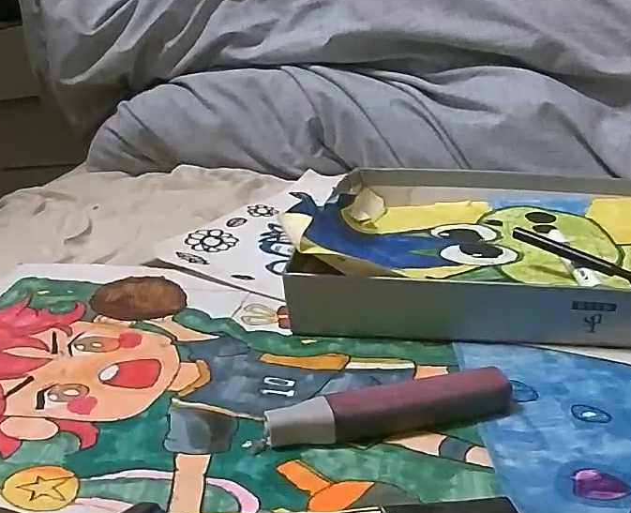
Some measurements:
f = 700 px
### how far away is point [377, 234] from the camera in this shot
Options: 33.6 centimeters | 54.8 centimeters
54.8 centimeters

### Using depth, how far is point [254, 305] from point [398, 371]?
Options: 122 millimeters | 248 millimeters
122 millimeters

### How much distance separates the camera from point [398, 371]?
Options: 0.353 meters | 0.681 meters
0.353 meters

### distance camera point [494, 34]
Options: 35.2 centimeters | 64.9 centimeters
64.9 centimeters

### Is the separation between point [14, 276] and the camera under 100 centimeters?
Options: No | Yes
Yes

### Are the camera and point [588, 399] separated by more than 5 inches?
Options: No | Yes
Yes

